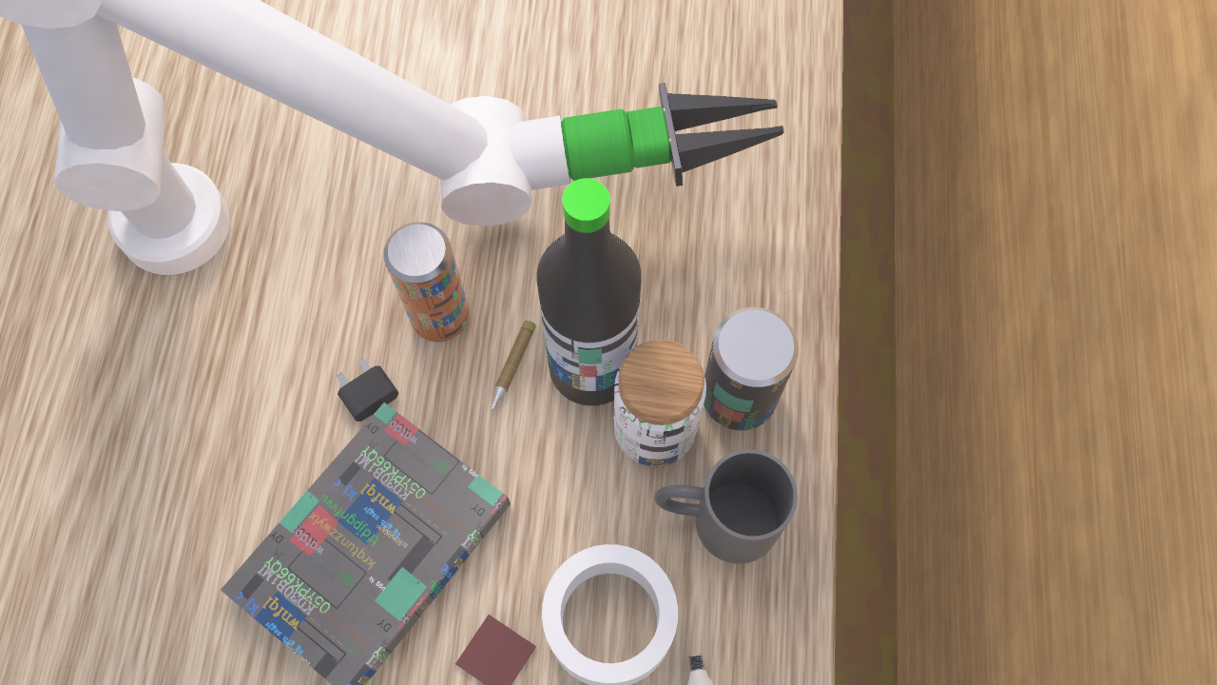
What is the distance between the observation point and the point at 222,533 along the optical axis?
3.080ft

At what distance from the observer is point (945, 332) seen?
1.595 m

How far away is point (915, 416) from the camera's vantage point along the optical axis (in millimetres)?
1731

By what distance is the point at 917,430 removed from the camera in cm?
170.7

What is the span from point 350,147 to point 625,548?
0.469m

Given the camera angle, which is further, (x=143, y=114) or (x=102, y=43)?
(x=143, y=114)

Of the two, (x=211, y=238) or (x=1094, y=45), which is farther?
(x=1094, y=45)

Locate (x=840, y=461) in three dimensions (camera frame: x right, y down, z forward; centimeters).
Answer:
(37.5, 19.3, 183.2)

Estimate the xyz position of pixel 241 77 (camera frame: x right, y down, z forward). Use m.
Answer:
(-0.255, -0.184, 0.787)

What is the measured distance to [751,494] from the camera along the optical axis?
94.7cm

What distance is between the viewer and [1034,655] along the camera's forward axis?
3.784 ft

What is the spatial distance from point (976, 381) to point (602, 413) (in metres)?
0.652

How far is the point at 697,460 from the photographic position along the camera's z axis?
3.155 ft

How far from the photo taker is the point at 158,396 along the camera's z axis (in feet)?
3.223

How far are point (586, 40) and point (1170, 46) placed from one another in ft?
1.721

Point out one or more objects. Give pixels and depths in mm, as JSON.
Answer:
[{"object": "can", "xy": [427, 281], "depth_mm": 880}, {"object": "tile", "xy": [495, 654], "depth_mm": 900}]

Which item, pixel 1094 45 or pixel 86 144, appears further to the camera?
pixel 1094 45

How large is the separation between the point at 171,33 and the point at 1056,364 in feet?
2.895
